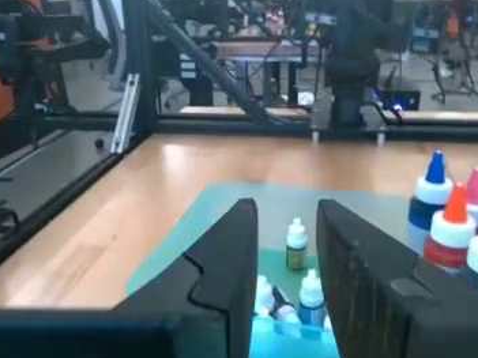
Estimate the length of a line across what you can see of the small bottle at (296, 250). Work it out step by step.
Actual span ≈ 4.7 cm
Endpoints: (296, 218), (296, 270)
Apparent span = 270 - 218 = 52 px
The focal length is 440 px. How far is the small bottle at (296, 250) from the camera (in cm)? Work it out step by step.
Depth = focal length · actual span / apparent span = 440 · 4.7 / 52 = 39.8 cm
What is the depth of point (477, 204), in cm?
31.1
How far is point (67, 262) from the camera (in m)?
0.426
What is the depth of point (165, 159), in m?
0.683
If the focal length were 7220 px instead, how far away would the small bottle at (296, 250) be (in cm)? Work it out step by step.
Depth = focal length · actual span / apparent span = 7220 · 4.7 / 52 = 652.6 cm
